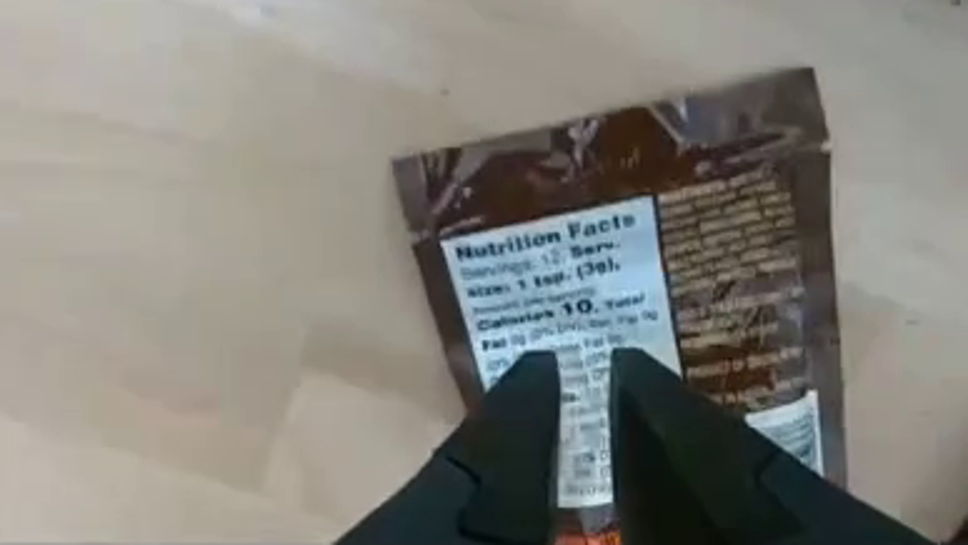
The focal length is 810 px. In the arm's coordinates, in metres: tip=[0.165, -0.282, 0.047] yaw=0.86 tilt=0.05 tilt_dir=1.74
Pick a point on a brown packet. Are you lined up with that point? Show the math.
Brown packet: pixel (619, 228)
Spot straight below the gripper: (550, 253)
Error right in the picture: about 0.012 m
Error up in the picture: about 0.005 m
Picture right, in the arm's axes = (cos(yaw), sin(yaw)) = (cos(0.86), sin(0.86)) = (0.652, 0.758)
Picture up, in the arm's axes = (-sin(yaw), cos(yaw)) = (-0.758, 0.652)
Move = error right * picture right + error up * picture up = 0.012 * (0.652, 0.758) + 0.005 * (-0.758, 0.652) = (0.004, 0.012) m
New position = tip + move = (0.165, -0.282) + (0.004, 0.012) = (0.169, -0.270) m
Length of the move = sqrt(0.004^2 + 0.012^2) = 0.013 m
Lined up (within 0.02 m)? 0.013 < 0.02, so yes
